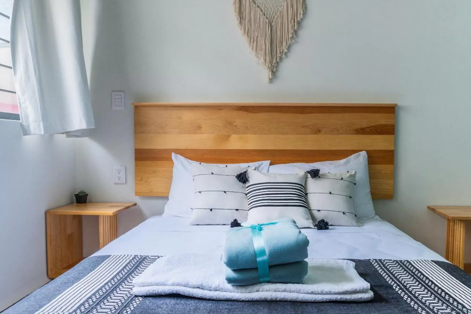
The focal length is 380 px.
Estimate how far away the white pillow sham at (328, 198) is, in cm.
207.6
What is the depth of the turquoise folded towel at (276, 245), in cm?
105.7
